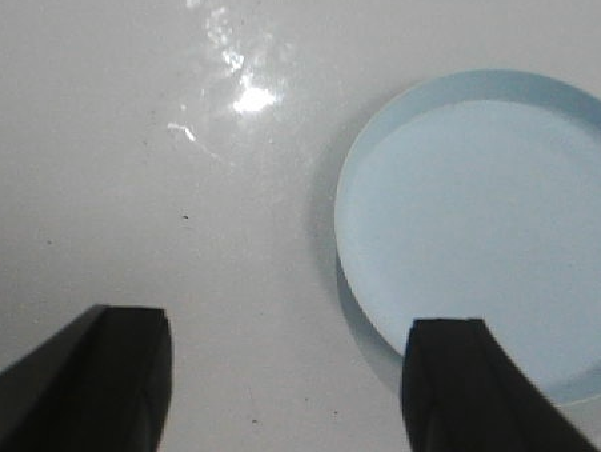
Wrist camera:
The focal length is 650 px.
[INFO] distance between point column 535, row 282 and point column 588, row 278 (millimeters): 28
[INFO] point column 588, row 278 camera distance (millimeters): 351
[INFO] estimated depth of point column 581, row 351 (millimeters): 339
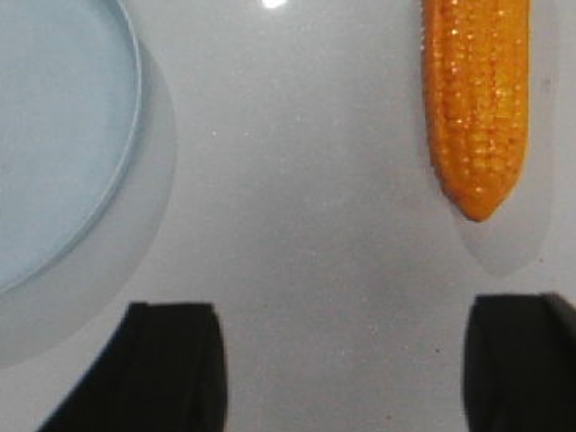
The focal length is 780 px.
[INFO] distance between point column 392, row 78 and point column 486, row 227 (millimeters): 77
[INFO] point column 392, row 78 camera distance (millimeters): 335
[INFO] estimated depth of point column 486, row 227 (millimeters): 311
